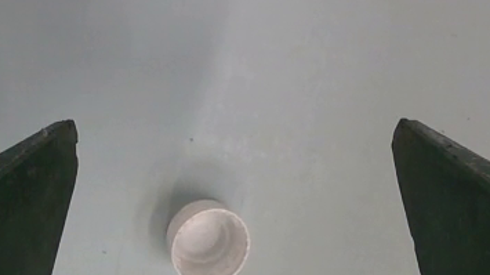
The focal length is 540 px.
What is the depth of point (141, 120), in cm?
20.4
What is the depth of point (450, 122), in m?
0.26
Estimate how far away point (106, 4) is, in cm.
19.7
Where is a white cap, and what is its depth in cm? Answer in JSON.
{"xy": [206, 238], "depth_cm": 21.3}
